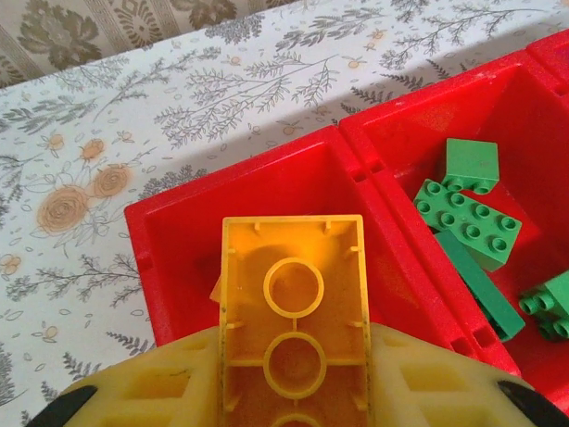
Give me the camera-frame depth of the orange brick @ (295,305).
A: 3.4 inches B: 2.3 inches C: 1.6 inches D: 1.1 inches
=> A
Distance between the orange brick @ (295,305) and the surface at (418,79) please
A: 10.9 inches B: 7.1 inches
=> A
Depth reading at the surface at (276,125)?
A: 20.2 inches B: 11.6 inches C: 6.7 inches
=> B
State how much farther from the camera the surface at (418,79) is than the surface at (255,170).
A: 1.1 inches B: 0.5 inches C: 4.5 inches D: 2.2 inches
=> C
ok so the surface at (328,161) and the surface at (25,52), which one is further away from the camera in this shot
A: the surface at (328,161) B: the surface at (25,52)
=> B
